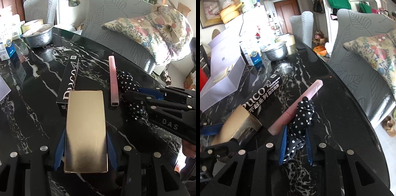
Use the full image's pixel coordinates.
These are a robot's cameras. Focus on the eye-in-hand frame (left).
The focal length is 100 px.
If you measured straight from the long black box near column 69, row 78 to the metal bowl near column 39, row 35 with a ruler, what would you get?
Answer: ~179 millimetres
How far do you reckon the pink bar near column 113, row 81 is from the flat gold box near column 86, row 130?
Answer: ~114 millimetres
What gripper opening do I need for the flat gold box near column 86, row 130?
Answer: ~43 millimetres
